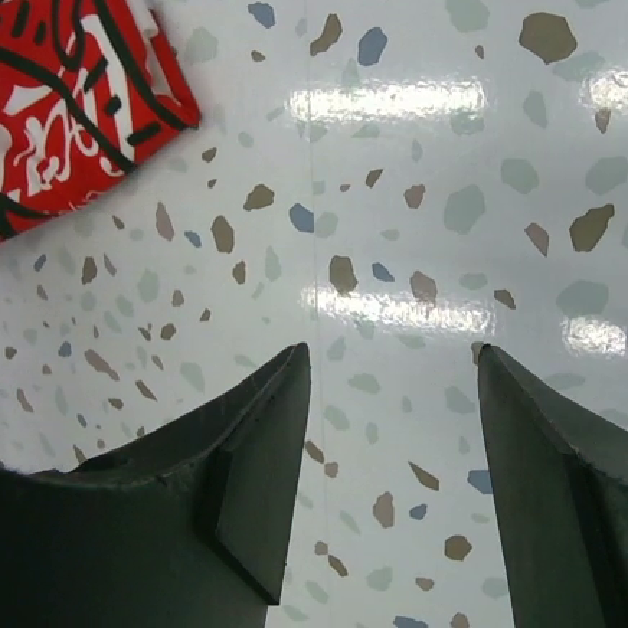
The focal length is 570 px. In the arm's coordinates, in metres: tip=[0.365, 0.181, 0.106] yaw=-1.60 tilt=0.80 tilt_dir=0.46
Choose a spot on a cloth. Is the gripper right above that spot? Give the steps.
Cloth: at (58, 88)
Spot straight below the gripper: (494, 296)
Gap right in the picture ≈ -0.216 m
Gap up in the picture ≈ 0.092 m
Picture right, in the arm's axes = (cos(yaw), sin(yaw)) = (cos(-1.60), sin(-1.60)) = (-0.029, -1.000)
Picture up, in the arm's axes = (-sin(yaw), cos(yaw)) = (1.000, -0.029)
Move = gap right * picture right + gap up * picture up = -0.216 * (-0.029, -1.000) + 0.092 * (1.000, -0.029) = (0.098, 0.213) m
Target = tip + move = (0.365, 0.181) + (0.098, 0.213) = (0.463, 0.394) m
Distance to move = sqrt(0.098^2 + 0.213^2) = 0.234 m
Lined up (within 0.02 m)? 0.234 >= 0.02, so no
